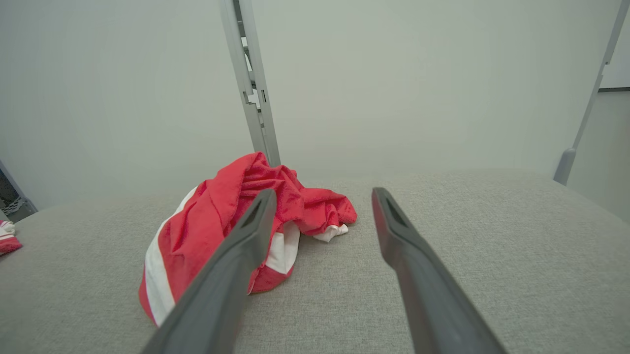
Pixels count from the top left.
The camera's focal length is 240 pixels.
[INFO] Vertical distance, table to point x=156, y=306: 3.5 centimetres
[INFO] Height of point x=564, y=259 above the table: 0.0 centimetres
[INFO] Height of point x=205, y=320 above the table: 15.4 centimetres
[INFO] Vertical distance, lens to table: 20.7 centimetres
